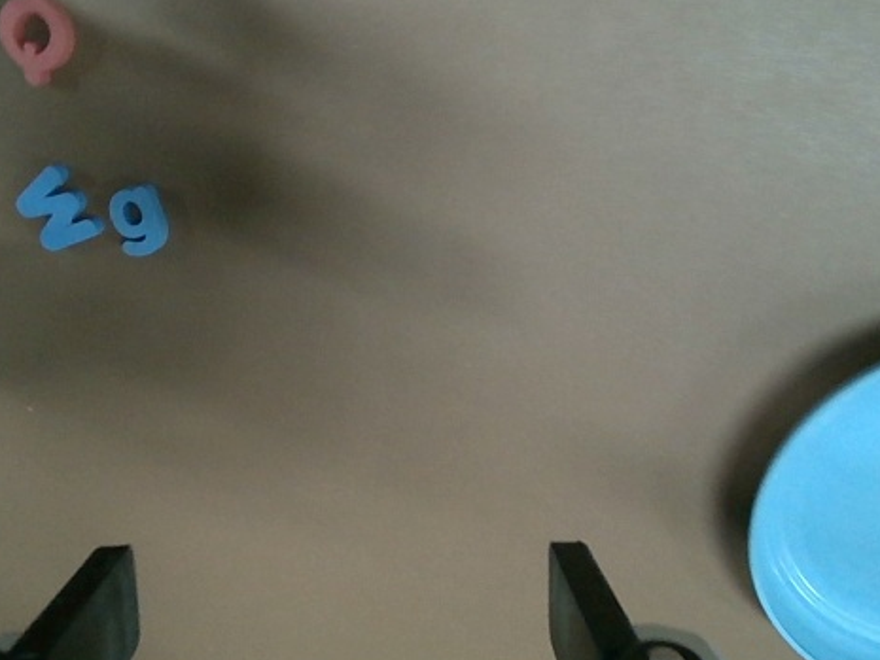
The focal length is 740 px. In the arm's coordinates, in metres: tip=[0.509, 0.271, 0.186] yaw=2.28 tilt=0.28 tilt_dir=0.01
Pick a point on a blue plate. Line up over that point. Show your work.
Blue plate: pixel (869, 541)
Going straight down, the gripper lands at: (438, 288)
Error right in the image ~ 0.206 m
Error up in the image ~ -0.115 m
Image right, in the arm's axes = (cos(yaw), sin(yaw)) = (cos(2.28), sin(2.28)) = (-0.651, 0.759)
Image up, in the arm's axes = (-sin(yaw), cos(yaw)) = (-0.759, -0.651)
Move = error right * image right + error up * image up = 0.206 * (-0.651, 0.759) + (-0.115) * (-0.759, -0.651) = (-0.047, 0.231) m
New position = tip + move = (0.509, 0.271) + (-0.047, 0.231) = (0.462, 0.502) m
Distance to move = sqrt((-0.047)**2 + 0.231**2) = 0.236 m
Lined up to begin with (within 0.02 m)? 0.236 >= 0.02, so no
